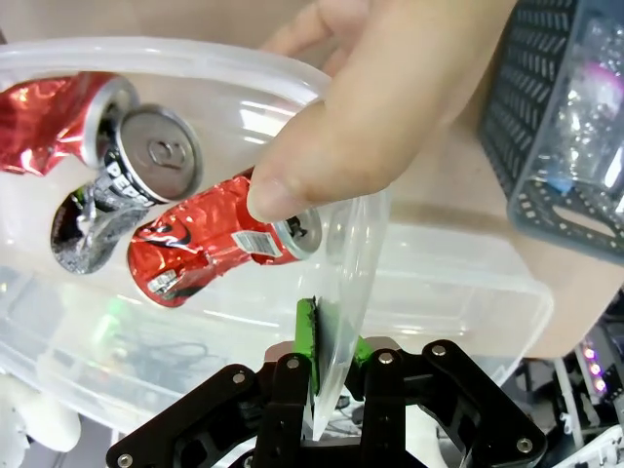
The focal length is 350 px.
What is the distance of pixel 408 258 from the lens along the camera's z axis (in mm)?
307

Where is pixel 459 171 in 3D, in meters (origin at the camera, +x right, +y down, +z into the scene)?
(0.144, -0.069, 0.322)

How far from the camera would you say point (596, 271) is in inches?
14.45

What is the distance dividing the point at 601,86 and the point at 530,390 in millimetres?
1942

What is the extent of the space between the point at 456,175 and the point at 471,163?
0.065 feet

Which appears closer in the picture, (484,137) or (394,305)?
(484,137)

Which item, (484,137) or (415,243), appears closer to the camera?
(484,137)

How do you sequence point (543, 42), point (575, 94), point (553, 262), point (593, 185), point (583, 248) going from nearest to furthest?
point (543, 42), point (583, 248), point (575, 94), point (593, 185), point (553, 262)

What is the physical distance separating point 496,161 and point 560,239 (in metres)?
0.078

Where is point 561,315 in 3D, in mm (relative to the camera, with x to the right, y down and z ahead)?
(364, 108, 421)

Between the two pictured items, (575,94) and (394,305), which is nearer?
(575,94)

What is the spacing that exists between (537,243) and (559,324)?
180 millimetres

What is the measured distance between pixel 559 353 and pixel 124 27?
0.751 meters

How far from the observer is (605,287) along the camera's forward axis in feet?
1.241

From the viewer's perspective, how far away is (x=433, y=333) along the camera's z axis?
470 mm

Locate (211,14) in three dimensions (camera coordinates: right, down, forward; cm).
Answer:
(-9.0, -20.2, 26.0)

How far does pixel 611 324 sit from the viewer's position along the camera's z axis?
124.9 centimetres

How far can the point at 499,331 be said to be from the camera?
0.454 meters

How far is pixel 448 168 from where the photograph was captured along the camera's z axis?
323 millimetres

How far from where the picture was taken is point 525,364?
5.677 ft

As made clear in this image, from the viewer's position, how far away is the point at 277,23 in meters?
0.262

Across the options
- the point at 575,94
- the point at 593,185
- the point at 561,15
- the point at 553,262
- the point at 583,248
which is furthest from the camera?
the point at 553,262

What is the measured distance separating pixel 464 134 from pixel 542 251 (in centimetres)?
18.4
